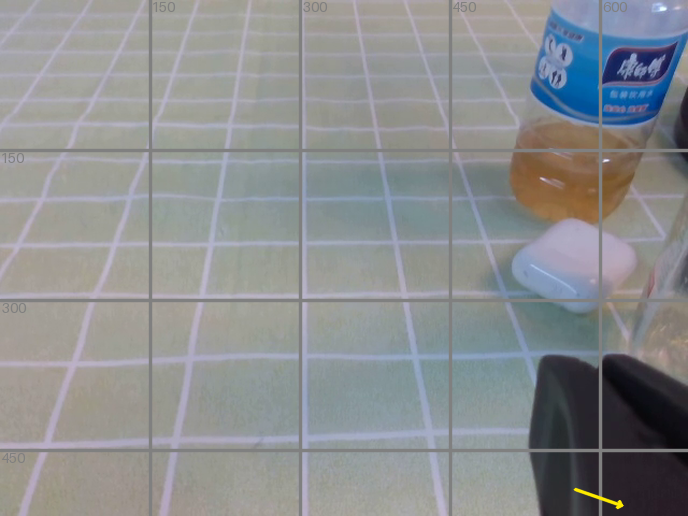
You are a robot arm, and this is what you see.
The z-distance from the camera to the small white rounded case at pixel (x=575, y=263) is 301mm.
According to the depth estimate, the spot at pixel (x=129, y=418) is 255mm from the camera.
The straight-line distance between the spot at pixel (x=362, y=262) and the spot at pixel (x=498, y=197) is 99mm.
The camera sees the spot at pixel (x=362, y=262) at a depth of 328mm.
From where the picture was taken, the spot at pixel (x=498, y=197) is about 374mm away.
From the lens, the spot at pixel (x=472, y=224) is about 354mm away.
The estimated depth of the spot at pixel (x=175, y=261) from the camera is 325mm.
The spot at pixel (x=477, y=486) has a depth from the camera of 235mm.
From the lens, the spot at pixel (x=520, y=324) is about 297mm away.
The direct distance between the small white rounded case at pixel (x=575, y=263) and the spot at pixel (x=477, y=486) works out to 119mm.
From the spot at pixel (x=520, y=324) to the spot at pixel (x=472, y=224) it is 76mm.
